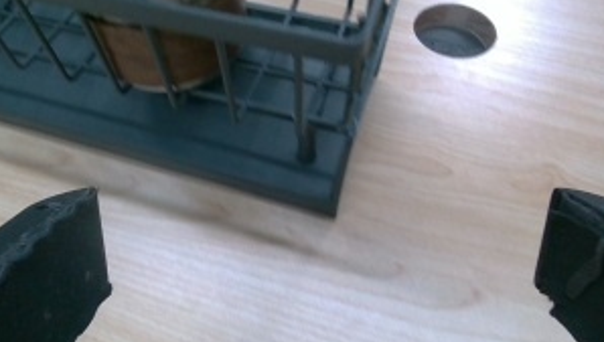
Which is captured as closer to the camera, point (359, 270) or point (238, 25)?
point (238, 25)

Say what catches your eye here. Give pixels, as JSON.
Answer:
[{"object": "wire rack", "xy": [161, 102]}]

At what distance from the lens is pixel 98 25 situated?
0.524 ft

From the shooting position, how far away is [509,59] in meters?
0.262

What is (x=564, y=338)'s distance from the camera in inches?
7.11

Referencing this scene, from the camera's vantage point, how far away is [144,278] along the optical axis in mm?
192

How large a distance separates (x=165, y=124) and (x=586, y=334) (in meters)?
0.188

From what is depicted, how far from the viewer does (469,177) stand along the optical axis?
22.0 cm

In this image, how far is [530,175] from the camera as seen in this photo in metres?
0.221

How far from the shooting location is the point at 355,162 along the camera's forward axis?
0.224m

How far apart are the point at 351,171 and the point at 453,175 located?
5.0 cm

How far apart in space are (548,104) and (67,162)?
0.259 metres

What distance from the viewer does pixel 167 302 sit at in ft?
0.614

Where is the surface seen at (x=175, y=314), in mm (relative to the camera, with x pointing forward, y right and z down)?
(184, -54, 61)

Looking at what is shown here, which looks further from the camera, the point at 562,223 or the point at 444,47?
the point at 444,47

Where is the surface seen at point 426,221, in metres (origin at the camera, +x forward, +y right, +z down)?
(0.207, 0.058, 0.024)

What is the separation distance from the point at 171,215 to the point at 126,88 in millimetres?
62

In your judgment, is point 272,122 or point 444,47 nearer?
point 272,122
